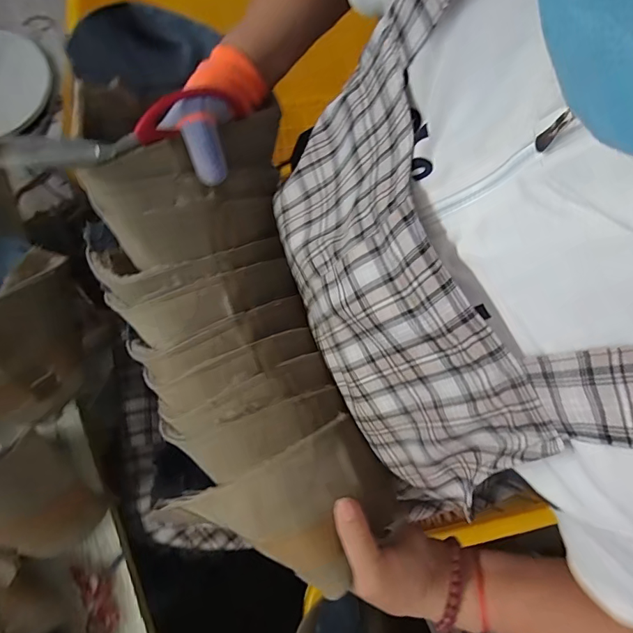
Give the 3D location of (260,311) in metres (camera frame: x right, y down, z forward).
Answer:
(-0.047, -0.004, 0.361)

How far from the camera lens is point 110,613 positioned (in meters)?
0.41

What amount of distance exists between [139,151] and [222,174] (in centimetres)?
6.4

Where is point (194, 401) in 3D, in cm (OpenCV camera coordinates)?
(-9.3, 6.5, 32.8)

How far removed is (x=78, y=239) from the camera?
98.6 centimetres

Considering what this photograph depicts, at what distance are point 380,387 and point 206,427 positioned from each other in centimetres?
13.5

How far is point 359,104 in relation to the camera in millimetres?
273

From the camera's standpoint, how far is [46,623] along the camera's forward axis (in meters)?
0.37

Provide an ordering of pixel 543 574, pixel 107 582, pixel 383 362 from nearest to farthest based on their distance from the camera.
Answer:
pixel 383 362
pixel 543 574
pixel 107 582

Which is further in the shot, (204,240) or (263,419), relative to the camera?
(204,240)

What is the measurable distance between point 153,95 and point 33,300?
0.729 feet

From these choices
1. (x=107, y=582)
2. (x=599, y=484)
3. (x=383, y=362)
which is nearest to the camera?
(x=599, y=484)

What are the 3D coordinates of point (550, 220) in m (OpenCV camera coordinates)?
(0.096, -0.039, 0.175)

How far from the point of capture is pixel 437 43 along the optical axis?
0.714 ft

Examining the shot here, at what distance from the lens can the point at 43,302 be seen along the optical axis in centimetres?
41.3

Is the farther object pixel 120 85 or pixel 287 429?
pixel 120 85

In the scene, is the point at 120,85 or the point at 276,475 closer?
the point at 276,475

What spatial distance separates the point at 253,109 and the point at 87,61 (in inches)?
5.55

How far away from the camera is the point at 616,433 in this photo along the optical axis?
17.0cm

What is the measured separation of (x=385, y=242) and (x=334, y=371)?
15.0 centimetres

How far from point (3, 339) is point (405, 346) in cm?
34.6

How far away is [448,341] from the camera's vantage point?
0.22 meters

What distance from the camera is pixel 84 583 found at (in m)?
0.42
